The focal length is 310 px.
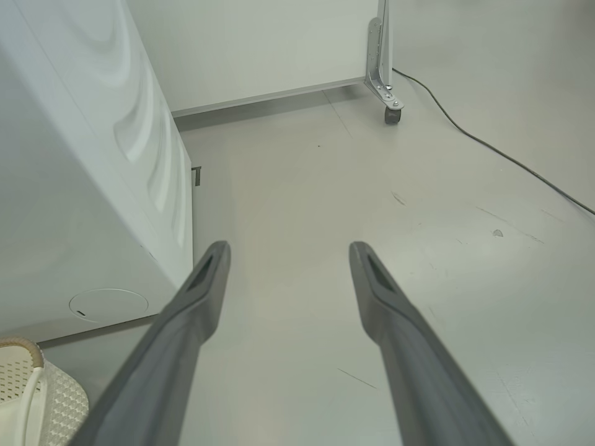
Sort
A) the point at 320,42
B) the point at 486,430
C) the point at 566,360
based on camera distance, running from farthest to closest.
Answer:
1. the point at 320,42
2. the point at 566,360
3. the point at 486,430

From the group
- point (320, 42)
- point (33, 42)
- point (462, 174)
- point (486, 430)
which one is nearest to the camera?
point (486, 430)

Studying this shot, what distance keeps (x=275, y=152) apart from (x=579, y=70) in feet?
3.373

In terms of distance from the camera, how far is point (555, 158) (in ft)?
2.348

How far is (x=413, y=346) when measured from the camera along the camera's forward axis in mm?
66

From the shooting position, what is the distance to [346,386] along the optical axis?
0.424 metres

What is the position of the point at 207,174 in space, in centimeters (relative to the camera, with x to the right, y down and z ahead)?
(-22.7, -12.0, 75.2)

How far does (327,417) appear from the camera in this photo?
399 mm

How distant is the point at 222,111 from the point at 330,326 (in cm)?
76.8

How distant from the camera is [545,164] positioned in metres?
0.704

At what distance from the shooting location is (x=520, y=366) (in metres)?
0.433

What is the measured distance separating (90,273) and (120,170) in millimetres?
142

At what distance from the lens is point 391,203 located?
0.660 meters

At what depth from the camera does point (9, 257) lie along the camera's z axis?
306mm

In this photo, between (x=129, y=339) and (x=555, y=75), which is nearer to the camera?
(x=129, y=339)

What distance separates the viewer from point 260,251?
1.930 ft

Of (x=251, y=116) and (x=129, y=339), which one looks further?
(x=251, y=116)

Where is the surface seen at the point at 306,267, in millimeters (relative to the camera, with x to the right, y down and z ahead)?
(16, 83, 559)

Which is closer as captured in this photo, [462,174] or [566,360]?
[566,360]

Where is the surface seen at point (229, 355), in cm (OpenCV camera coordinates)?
(-10.4, 20.4, 45.7)

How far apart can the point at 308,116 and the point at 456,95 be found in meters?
0.444

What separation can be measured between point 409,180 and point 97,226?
2.032 feet

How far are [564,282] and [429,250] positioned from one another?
214 millimetres
